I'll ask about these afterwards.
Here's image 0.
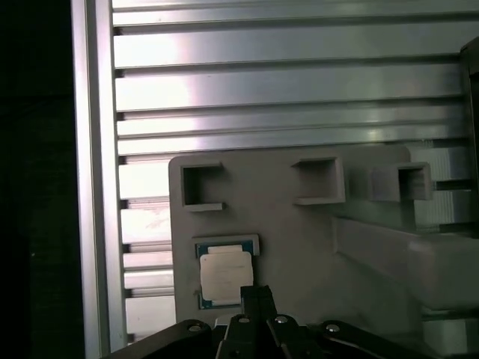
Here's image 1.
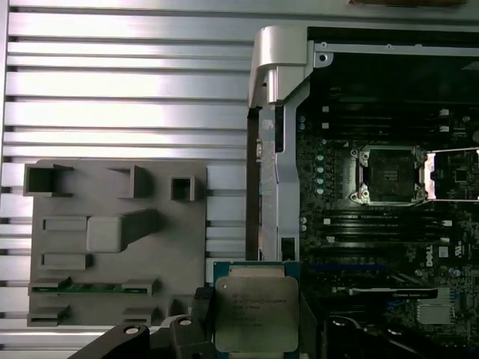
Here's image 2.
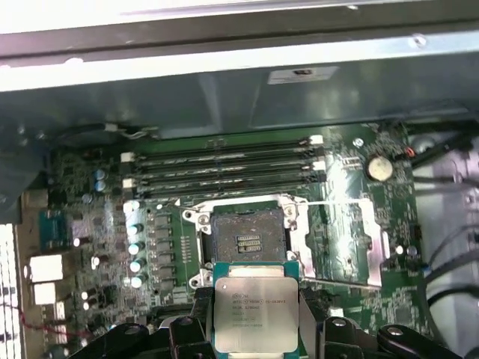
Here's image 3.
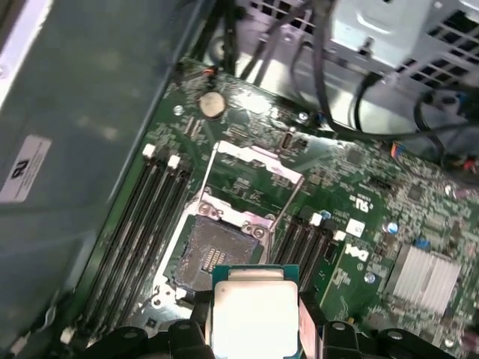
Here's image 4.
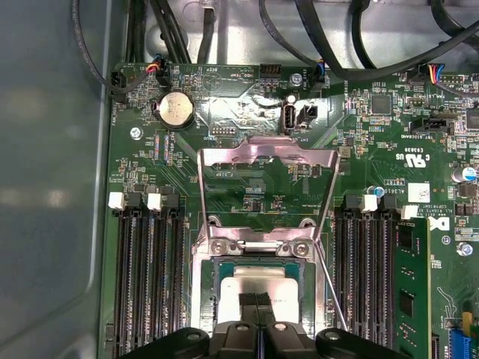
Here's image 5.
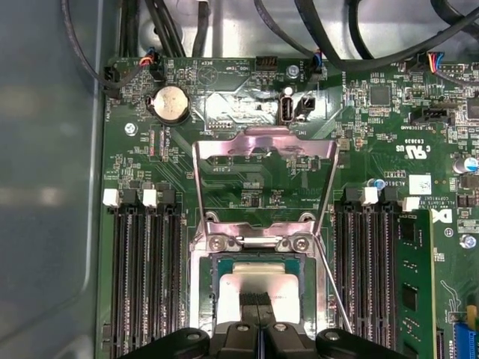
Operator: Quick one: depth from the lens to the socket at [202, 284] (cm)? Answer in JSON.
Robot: {"result_cm": 16.5}
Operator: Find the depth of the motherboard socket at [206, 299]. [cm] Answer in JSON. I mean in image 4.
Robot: {"result_cm": 16.8}
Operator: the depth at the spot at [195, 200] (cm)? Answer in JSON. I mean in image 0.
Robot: {"result_cm": 25.5}
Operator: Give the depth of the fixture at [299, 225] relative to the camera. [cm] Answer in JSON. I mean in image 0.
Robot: {"result_cm": 26.2}
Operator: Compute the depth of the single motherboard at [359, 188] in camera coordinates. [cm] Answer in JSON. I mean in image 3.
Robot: {"result_cm": 24.1}
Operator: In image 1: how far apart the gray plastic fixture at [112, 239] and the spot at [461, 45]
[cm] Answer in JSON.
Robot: {"result_cm": 31.0}
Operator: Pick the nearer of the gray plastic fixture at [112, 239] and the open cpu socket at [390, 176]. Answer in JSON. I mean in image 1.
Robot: {"result": "gray plastic fixture"}
